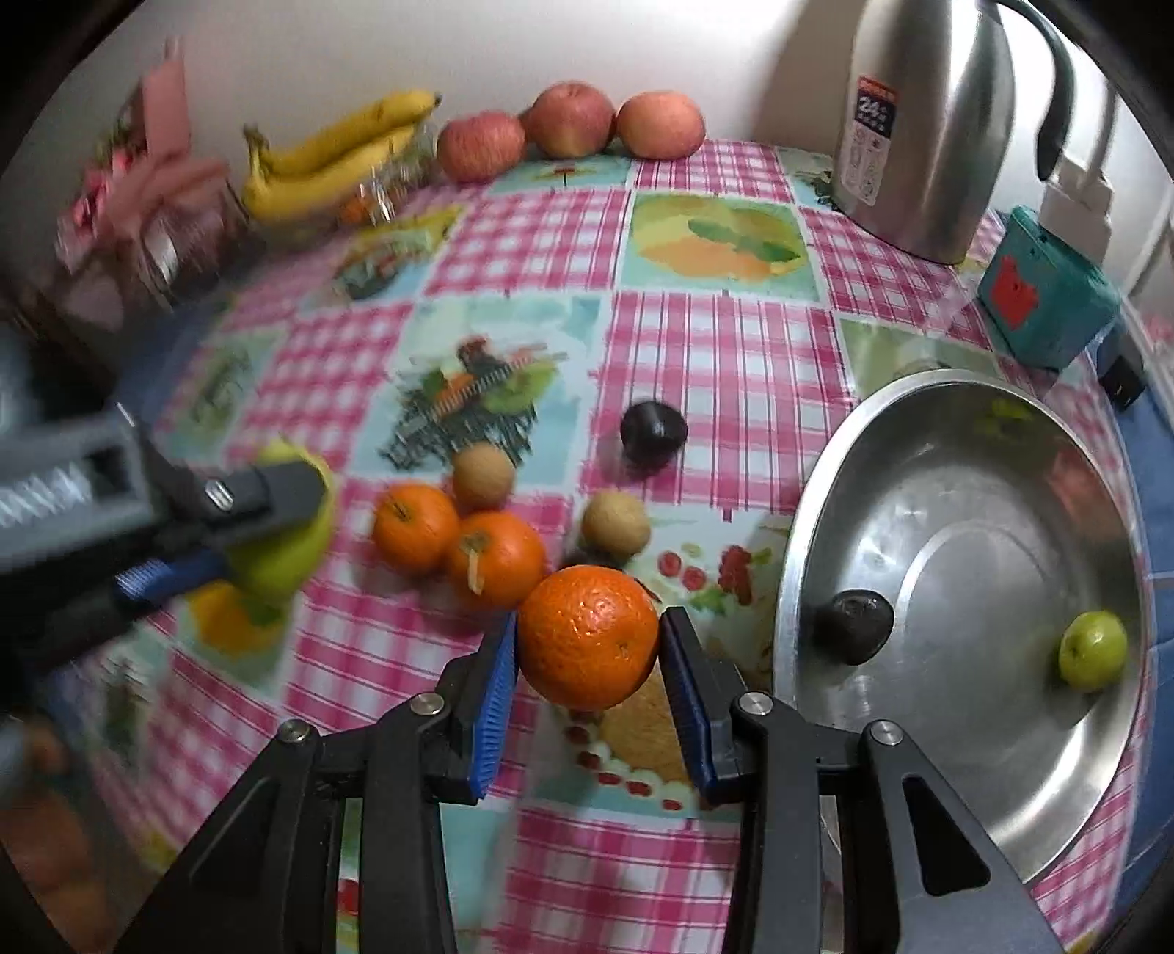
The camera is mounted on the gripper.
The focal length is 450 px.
- Sweeping across the image from its right edge, which of the dark fruit located at <855, 626> or the dark plum would the gripper draw level with first?
- the dark fruit
- To move the steel basin located at <808, 514> farther from the middle of the picture, which way would it have to go, right or left?
- right
- Sharing only one half of the picture, left or right, which half would mostly leave out the steel basin located at <808, 514>?
- left
- Would the orange located at <588, 637> need a longer hook than the dark plum to pull it in to the camera?
- no
- If the orange located at <588, 637> were put where the dark plum is and the dark plum where the orange located at <588, 637> is, would the dark plum be moving toward the camera?
- yes
- Looking at a transparency of this image from the side where it reads correctly, is the dark fruit located at <855, 626> to the left or right?
- right
